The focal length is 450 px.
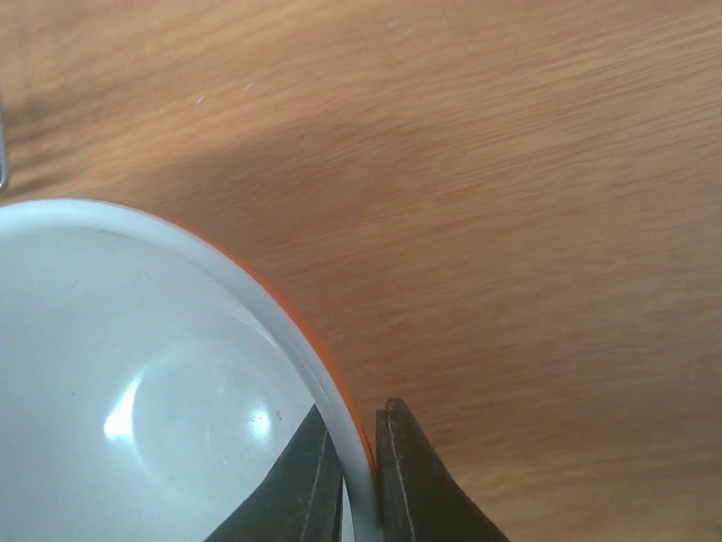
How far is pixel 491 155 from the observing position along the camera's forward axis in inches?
5.92

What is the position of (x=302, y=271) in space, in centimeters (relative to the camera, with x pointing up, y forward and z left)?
(-0.1, 15.3, 1.9)

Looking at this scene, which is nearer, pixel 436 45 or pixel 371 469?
pixel 371 469

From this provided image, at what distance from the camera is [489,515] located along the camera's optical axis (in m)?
0.137

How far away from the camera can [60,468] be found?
123 millimetres

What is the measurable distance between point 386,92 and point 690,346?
12.9 centimetres

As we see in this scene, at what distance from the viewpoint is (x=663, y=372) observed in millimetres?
136

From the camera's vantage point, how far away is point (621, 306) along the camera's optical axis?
14.0cm

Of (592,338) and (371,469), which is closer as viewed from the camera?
(371,469)

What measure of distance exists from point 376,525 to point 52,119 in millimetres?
187

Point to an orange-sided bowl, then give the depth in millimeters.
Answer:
[135, 384], 129 millimeters

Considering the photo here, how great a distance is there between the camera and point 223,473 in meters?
0.129

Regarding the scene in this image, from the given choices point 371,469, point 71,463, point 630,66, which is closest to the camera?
point 371,469

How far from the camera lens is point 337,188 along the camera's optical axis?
15.5 cm

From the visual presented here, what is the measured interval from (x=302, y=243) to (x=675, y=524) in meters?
0.144

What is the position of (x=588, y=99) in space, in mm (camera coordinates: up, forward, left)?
(57, 149, -78)

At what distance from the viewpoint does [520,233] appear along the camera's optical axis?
146mm

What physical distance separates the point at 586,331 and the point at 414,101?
0.096 metres
